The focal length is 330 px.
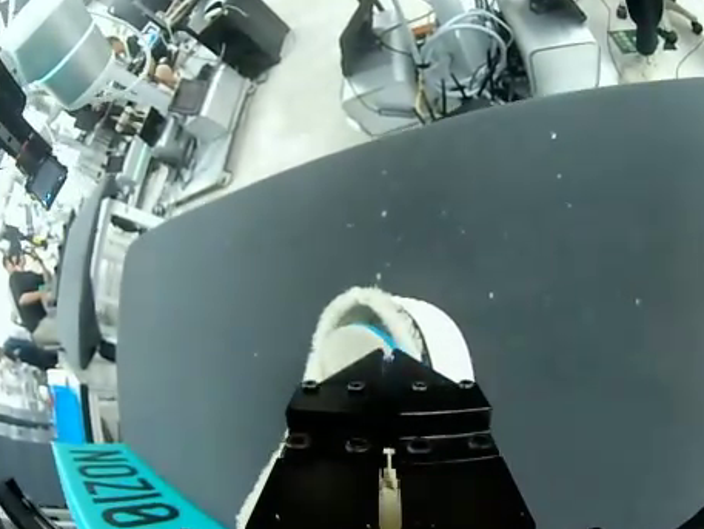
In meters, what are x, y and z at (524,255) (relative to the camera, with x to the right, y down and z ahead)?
(0.096, -0.004, 0.164)

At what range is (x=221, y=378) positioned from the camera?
0.283 meters

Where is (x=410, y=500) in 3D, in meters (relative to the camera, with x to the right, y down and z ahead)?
(0.011, 0.051, 0.055)

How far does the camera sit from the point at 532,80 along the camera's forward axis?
70.4cm

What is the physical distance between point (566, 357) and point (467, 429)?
0.105m

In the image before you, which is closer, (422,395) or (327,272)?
(422,395)

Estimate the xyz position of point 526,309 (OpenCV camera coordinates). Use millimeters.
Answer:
(94, 26, 158)

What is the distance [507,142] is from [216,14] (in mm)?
2029

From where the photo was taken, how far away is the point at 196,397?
0.302 meters

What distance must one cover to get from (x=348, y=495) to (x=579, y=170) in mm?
195

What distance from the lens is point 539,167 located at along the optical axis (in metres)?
0.166

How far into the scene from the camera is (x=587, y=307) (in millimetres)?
139

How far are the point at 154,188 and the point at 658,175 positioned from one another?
2.981m

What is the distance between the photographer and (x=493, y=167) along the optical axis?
184 millimetres

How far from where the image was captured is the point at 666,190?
0.386 ft

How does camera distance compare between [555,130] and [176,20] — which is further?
[176,20]

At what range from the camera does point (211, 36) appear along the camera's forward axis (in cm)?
150.3

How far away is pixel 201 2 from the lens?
142.1 cm

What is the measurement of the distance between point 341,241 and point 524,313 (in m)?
0.135

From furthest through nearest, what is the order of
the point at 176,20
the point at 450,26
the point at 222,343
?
the point at 176,20, the point at 450,26, the point at 222,343

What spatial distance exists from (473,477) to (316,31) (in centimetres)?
222.4

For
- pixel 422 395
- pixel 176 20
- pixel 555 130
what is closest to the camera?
pixel 422 395
